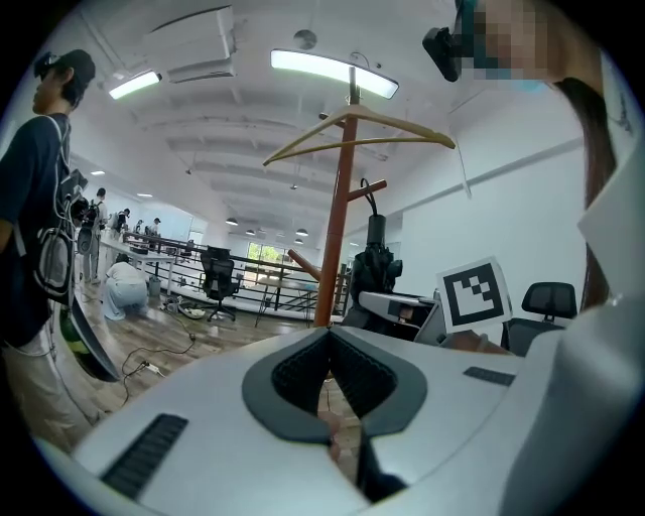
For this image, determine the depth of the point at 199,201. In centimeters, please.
361.5 cm from the camera.
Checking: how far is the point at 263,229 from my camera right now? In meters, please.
Maybe 4.789 m.
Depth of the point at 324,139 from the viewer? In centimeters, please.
Estimated at 225.1 cm.
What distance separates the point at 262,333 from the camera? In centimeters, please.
Around 201.0 cm.
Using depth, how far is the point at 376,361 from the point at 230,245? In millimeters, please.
Roughly 5376 mm.
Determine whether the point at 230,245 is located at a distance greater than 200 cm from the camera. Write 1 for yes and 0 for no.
1
